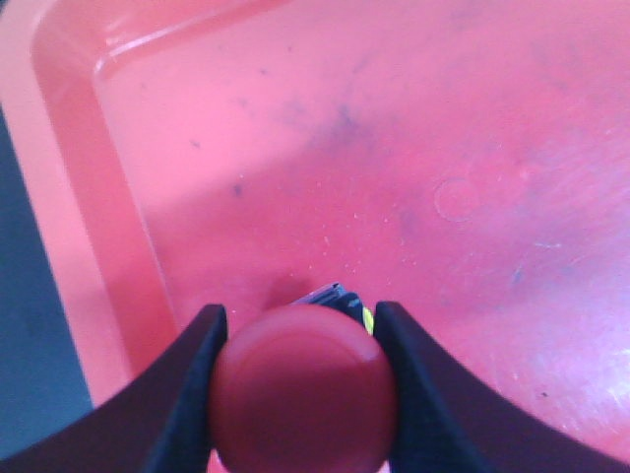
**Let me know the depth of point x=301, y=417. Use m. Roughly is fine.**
0.09 m

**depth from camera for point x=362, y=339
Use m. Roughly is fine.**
0.10 m

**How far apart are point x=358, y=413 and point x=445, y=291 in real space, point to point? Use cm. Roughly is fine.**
10 cm

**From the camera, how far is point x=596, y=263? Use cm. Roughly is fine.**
19 cm

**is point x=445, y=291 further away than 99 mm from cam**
yes

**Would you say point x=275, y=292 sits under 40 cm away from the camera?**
yes

